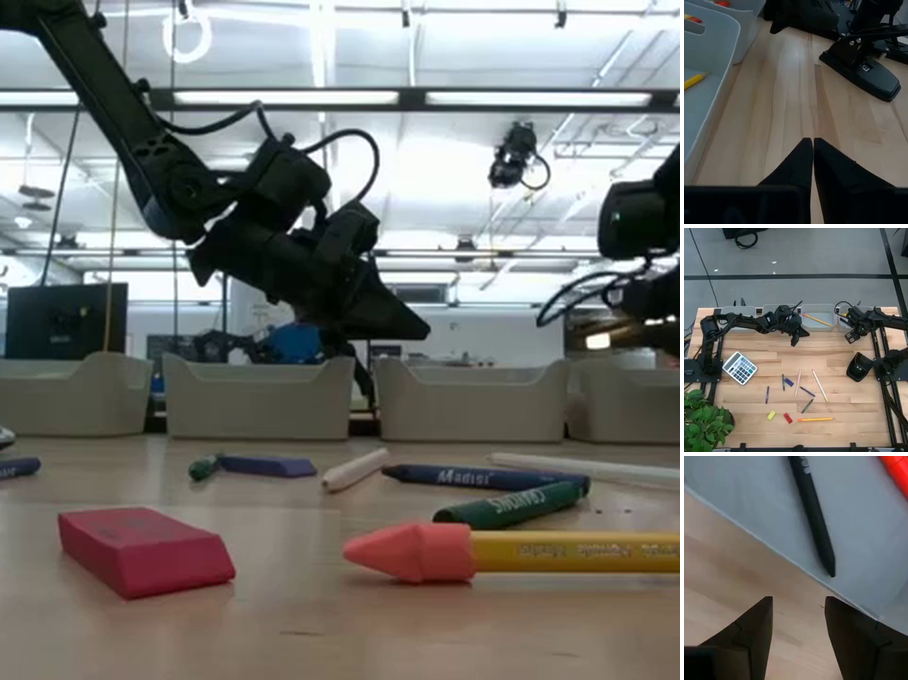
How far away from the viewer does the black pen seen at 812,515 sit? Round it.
about 13 centimeters

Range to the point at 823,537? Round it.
about 13 centimeters

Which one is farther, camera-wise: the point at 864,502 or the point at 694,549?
the point at 864,502

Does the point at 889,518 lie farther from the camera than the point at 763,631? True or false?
true

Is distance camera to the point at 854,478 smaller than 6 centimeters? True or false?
false

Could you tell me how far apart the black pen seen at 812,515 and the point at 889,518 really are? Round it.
about 6 centimeters

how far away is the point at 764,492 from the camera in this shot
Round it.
about 12 centimeters

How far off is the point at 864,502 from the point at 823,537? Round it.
about 4 centimeters

